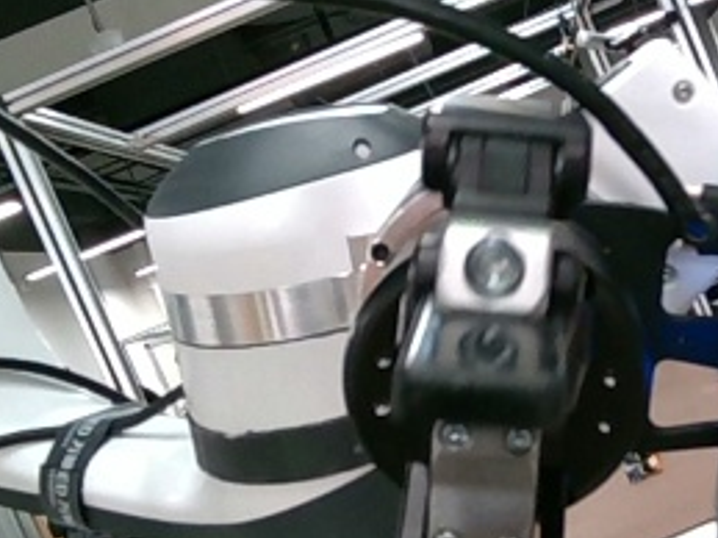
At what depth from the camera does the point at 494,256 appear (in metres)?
0.164

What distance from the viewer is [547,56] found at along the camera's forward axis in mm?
223

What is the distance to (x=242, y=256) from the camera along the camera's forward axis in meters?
0.318

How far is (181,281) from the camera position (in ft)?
1.087

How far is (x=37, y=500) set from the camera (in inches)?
17.11

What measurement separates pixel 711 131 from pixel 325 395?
0.136 meters

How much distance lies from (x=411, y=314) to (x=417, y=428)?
2.1cm

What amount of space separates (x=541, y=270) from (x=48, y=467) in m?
0.300

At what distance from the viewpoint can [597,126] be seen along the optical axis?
9.31 inches

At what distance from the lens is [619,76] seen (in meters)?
0.270

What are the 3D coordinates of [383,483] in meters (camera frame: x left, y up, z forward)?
(-0.008, -0.066, 0.330)

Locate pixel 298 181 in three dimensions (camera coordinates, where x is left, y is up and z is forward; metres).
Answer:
(0.016, 0.025, 0.318)

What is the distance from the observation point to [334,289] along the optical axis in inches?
12.36

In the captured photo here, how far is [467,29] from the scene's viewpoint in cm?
23.1

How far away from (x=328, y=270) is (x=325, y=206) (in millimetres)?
18

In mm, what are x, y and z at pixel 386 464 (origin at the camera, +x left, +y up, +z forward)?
(-5, -35, 192)

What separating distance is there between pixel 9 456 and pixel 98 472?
2.32 inches
